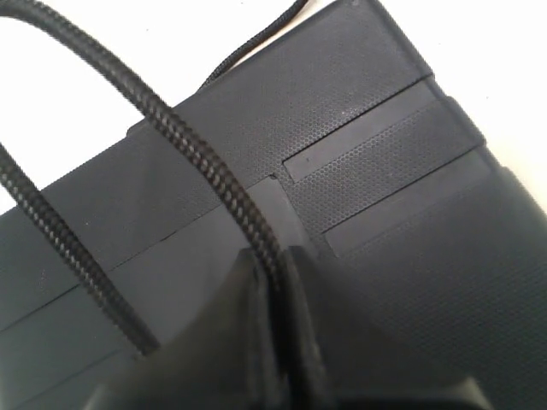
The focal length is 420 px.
So is the ribbed lid at <384, 163> further from the camera than 50 centimetres, would you say? (Y/N)
N
What is the distance between the camera and the spot at pixel <167, 154>? Tell me briefly.
It's 21.3 centimetres away.
Looking at this photo, what's the depth of the spot at pixel <147, 72>? Tell me briefly.
30.6 centimetres from the camera.
